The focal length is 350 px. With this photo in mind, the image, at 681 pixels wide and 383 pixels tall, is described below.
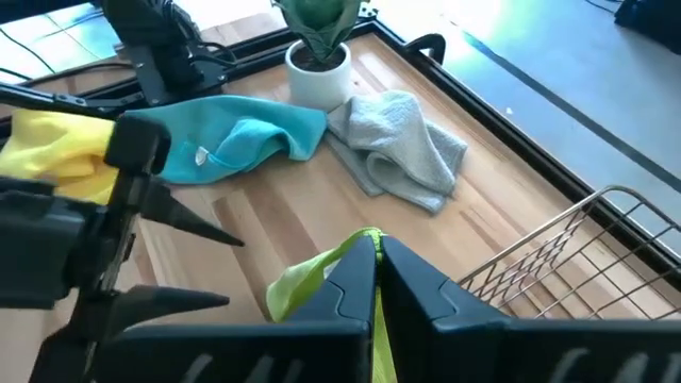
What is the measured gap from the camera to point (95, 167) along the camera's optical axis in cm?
47.0

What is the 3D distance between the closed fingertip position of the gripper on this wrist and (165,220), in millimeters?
188

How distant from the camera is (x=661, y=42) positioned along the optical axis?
227.8 centimetres

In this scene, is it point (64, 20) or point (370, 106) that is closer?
point (370, 106)

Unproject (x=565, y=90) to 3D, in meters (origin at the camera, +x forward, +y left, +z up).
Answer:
(2.049, -1.321, 0.610)

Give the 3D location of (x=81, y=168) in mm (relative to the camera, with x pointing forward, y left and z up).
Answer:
(456, 353, 32)

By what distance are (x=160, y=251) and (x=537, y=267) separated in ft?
1.475

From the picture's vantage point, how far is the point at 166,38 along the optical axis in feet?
1.611

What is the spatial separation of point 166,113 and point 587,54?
2.671 m

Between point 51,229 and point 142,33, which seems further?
point 142,33

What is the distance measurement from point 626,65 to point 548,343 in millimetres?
2896

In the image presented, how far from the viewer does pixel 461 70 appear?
2169mm

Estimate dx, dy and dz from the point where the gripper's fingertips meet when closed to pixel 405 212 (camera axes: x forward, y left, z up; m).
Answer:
(0.338, -0.068, -0.007)

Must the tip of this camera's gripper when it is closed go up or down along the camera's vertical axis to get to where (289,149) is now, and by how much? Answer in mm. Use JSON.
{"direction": "up", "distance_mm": 76}

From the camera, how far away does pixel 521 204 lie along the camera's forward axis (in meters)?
0.454

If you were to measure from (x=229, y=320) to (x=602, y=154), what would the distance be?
6.710 ft

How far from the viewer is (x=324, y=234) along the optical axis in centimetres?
42.7

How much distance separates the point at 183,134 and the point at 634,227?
1.979 ft

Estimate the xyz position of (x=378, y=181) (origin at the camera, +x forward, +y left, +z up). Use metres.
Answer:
(0.465, -0.045, 0.015)

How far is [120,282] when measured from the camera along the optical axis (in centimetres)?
38.9

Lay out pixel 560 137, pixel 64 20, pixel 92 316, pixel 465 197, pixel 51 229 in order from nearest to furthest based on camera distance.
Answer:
pixel 51 229, pixel 92 316, pixel 465 197, pixel 64 20, pixel 560 137

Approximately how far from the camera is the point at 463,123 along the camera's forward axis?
21.26 inches

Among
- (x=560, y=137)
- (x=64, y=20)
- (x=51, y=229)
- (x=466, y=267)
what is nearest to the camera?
(x=51, y=229)

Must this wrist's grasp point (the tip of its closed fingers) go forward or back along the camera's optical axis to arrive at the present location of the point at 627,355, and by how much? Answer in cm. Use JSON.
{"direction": "back", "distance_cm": 7.4}

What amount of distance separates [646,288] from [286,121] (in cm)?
48.6

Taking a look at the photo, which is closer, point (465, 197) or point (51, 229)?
point (51, 229)

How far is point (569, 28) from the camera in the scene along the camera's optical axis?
7.939 feet
